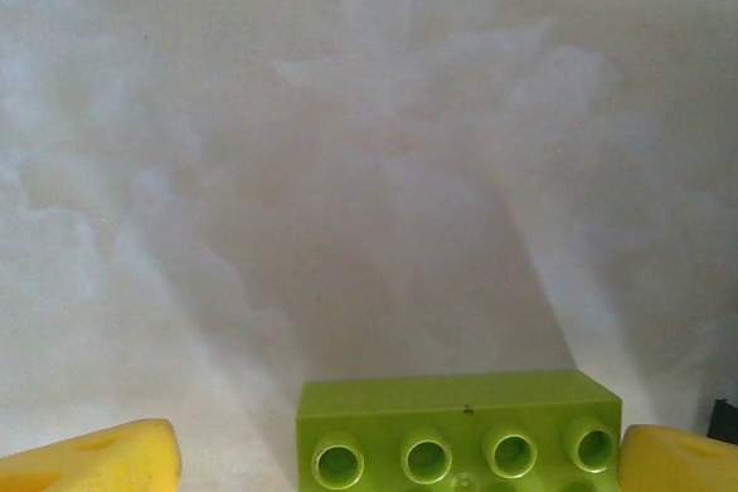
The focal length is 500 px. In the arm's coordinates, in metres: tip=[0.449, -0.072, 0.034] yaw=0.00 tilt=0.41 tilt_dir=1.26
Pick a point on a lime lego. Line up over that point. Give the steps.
Lime lego: pixel (460, 464)
Spot straight below the gripper: (398, 447)
Gap right in the picture ≈ 0.012 m
Gap up in the picture ≈ -0.003 m
Picture right, in the arm's axes = (cos(yaw), sin(yaw)) = (cos(0.00), sin(0.00)) = (1.000, 0.000)
Picture up, in the arm's axes = (-sin(yaw), cos(yaw)) = (0.000, 1.000)
Move = gap right × picture right + gap up × picture up = 0.012 × (1.000, 0.000) + (-0.003) × (0.000, 1.000) = (0.012, -0.003) m
Goal = tip + move = (0.449, -0.072) + (0.012, -0.003) = (0.461, -0.075) m
Distance to move = √(0.012² + (-0.003)²) = 0.012 m
Lined up before the move (within 0.02 m)? 0.012 < 0.02, so yes
